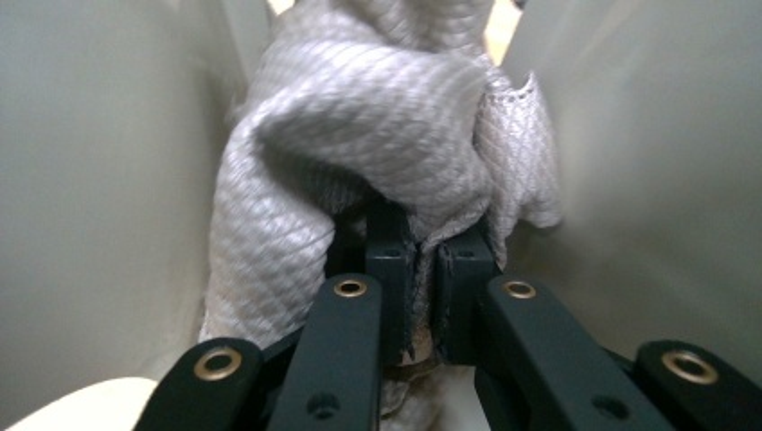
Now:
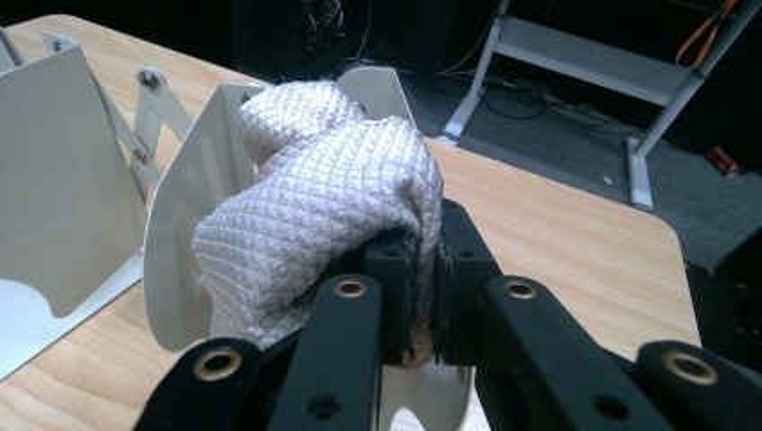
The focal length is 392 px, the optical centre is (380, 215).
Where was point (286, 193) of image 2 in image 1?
moved
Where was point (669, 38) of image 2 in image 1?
out of view
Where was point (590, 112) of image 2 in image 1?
out of view
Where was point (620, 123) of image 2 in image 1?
out of view
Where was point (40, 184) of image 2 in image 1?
out of view
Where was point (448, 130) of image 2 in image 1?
out of view
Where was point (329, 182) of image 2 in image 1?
moved
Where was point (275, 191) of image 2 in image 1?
moved
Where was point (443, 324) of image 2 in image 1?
on the gripper
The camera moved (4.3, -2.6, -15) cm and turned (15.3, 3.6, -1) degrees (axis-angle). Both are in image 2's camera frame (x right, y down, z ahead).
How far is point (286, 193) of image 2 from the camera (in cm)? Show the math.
Same point in image 1: it moved, so can't triangulate
Depth by eye ≈ 8.6 cm
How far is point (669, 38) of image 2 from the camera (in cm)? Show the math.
Same point in image 1: out of view, so can't triangulate
Depth by eye ≈ 137.1 cm
